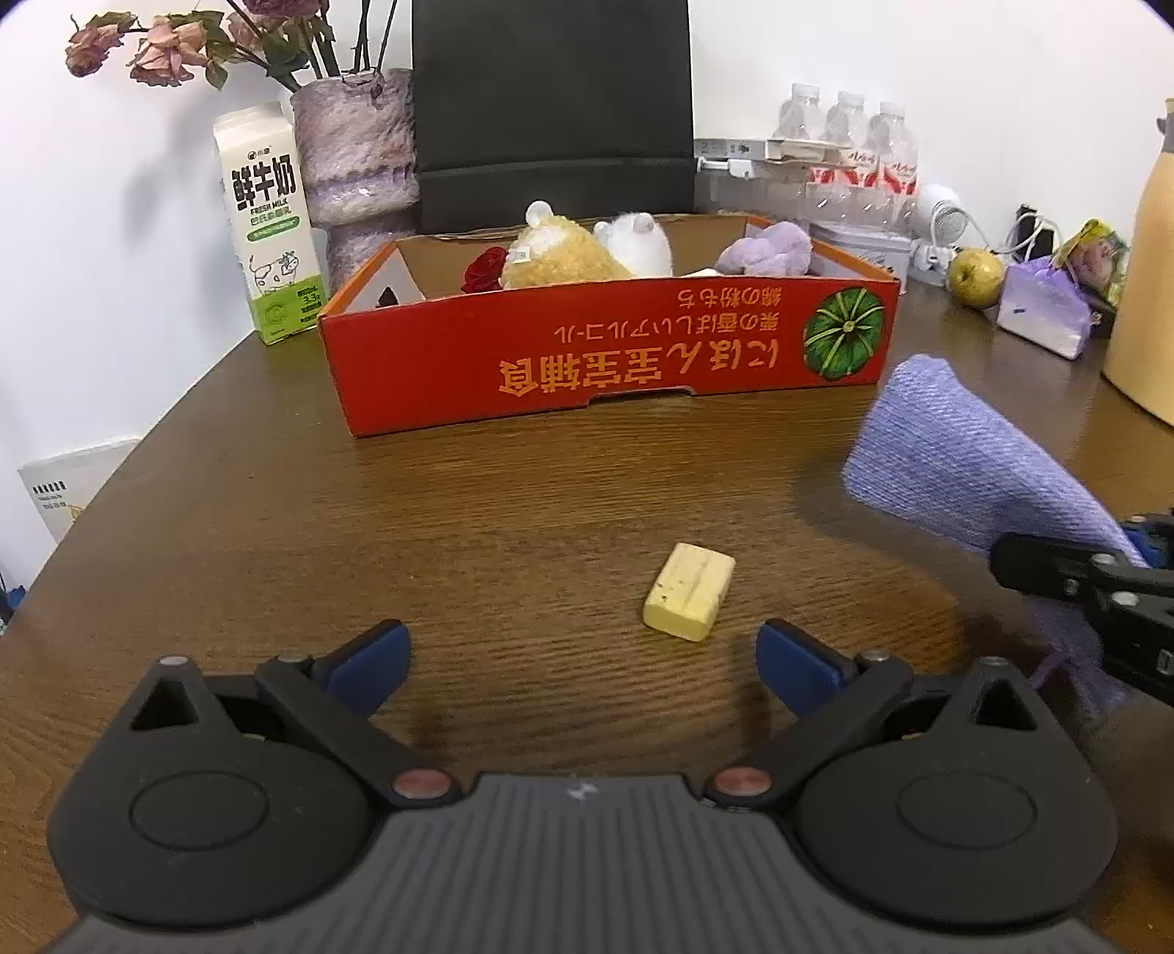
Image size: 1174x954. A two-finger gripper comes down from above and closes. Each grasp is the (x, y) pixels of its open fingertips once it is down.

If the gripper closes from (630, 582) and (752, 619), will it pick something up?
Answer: Yes

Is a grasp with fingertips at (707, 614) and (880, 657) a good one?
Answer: No

